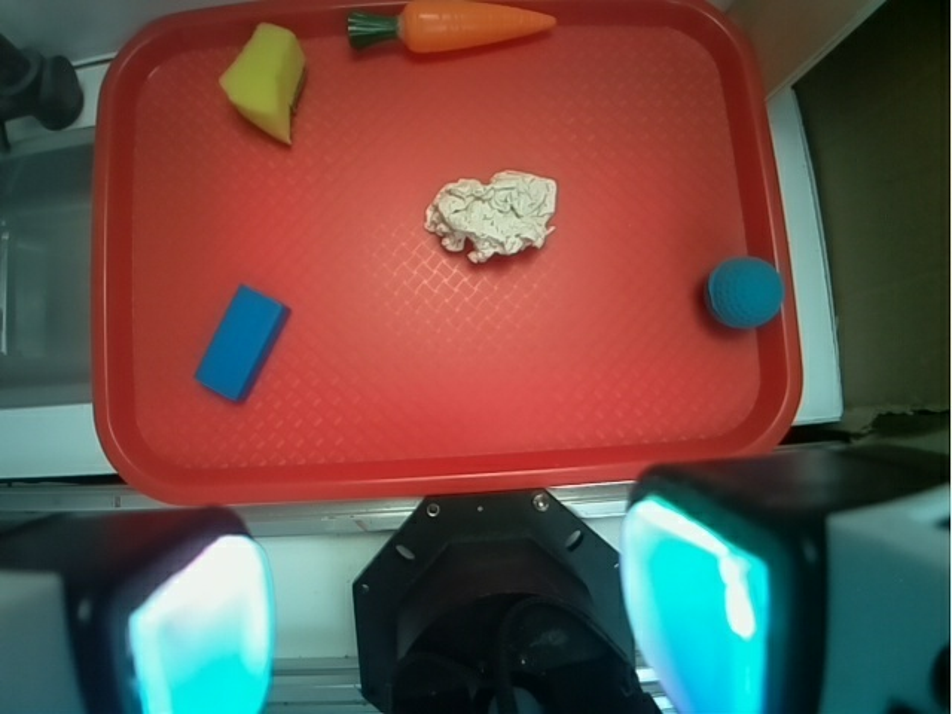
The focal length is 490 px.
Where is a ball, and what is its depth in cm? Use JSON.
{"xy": [744, 290], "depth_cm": 25.5}
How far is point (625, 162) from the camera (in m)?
0.289
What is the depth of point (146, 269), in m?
0.282
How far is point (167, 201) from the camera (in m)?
0.285
